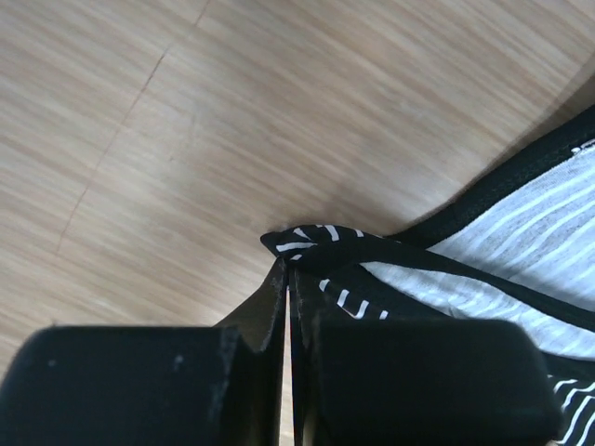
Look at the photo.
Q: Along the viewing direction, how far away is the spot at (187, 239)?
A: 15.8 cm
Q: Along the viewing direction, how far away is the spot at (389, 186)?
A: 14.6 cm
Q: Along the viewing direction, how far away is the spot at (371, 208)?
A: 14.9 cm
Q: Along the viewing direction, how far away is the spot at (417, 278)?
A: 15.5 cm
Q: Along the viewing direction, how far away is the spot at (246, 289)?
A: 16.6 cm
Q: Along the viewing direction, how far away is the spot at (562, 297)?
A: 15.9 cm
